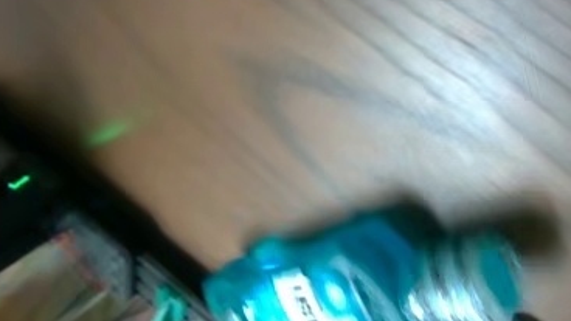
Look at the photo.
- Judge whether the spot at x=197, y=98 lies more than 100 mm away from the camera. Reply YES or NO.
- YES
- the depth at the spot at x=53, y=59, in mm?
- 323 mm
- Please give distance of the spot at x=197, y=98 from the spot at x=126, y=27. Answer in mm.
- 52 mm
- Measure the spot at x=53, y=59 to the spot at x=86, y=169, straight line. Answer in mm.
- 87 mm
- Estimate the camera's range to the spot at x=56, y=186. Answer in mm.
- 376 mm
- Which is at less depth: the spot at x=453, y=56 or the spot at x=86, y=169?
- the spot at x=453, y=56
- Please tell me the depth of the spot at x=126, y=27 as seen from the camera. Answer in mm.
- 261 mm
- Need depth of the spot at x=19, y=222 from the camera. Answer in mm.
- 357 mm
